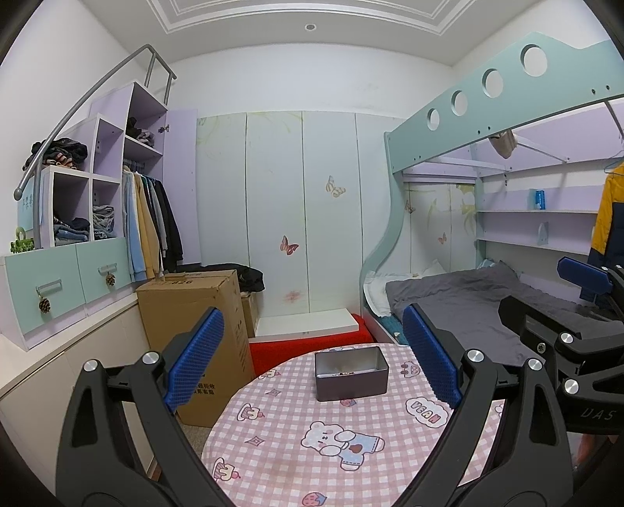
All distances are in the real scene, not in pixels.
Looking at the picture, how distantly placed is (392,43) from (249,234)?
6.646ft

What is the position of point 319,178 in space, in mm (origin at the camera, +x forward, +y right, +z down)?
(1608, 38, -420)

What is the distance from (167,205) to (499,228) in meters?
2.432

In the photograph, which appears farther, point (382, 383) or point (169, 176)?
point (169, 176)

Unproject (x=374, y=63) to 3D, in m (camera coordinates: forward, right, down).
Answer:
(1.607, 0.519, -1.502)

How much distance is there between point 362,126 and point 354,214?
0.667 m

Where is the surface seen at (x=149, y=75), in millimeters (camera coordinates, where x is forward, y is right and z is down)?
(1008, -1061, -1069)

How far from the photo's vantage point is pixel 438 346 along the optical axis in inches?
3.00

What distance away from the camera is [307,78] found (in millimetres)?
1553

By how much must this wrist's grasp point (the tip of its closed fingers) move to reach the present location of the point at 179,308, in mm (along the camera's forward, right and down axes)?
(735, -557, 250)

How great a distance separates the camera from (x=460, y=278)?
4.605 ft

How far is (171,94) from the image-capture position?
4.630 feet

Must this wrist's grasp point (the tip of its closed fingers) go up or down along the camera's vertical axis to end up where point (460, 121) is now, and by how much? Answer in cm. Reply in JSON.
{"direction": "up", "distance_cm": 55.6}

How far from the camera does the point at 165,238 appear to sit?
122.9 cm

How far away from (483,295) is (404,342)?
635 mm

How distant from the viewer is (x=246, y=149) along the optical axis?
1.531m

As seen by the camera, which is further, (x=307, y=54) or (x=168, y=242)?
(x=307, y=54)

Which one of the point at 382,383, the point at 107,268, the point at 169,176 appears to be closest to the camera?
the point at 382,383

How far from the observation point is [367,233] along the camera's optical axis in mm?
1678

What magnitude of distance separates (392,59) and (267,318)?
237.5 centimetres

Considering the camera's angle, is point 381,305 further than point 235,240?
No

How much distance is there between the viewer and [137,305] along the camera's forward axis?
0.860 m

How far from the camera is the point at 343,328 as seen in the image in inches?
54.78

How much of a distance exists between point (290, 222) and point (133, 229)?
3.236 feet

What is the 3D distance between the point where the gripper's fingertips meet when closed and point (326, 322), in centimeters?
143.0

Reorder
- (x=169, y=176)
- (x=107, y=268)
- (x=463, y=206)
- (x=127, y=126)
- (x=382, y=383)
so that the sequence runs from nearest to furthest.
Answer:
(x=382, y=383) → (x=107, y=268) → (x=127, y=126) → (x=169, y=176) → (x=463, y=206)

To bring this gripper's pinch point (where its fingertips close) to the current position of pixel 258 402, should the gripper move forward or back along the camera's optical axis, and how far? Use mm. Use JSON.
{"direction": "forward", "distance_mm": 267}
